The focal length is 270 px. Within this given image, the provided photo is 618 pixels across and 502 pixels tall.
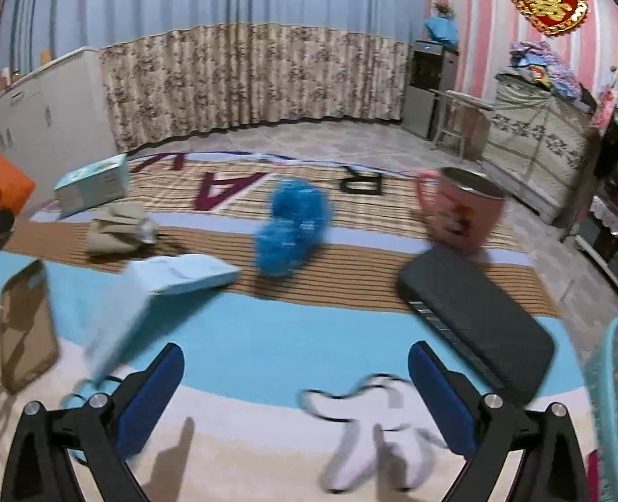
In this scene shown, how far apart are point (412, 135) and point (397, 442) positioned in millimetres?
2813

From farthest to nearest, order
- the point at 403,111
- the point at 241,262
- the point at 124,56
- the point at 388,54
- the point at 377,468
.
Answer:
the point at 403,111 > the point at 388,54 > the point at 124,56 > the point at 241,262 > the point at 377,468

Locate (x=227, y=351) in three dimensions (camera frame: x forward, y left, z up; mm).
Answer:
(162, 52, -64)

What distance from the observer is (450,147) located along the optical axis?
2.238 m

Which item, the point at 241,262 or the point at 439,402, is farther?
the point at 241,262

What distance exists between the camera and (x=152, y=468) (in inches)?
3.71

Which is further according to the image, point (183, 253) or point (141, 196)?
point (141, 196)

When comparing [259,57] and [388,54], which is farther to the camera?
[388,54]

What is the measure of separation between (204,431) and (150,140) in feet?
7.734

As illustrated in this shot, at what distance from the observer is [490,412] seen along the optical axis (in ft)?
0.185

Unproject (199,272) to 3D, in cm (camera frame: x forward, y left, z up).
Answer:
(18.7, 7.9, -1.5)

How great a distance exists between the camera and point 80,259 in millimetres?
212

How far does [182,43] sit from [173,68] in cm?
21.5

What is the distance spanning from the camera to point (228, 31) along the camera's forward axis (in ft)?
5.071

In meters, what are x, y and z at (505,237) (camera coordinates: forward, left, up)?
(0.285, -0.251, 0.020)

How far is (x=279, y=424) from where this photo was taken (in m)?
0.128

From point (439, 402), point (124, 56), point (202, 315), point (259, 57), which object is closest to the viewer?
point (439, 402)

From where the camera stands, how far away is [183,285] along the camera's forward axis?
6.66 inches

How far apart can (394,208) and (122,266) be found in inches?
11.74

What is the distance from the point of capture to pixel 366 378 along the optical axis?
0.508 ft

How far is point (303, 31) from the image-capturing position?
180.7 cm

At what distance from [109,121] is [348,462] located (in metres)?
2.262

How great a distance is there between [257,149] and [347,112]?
1.249 meters
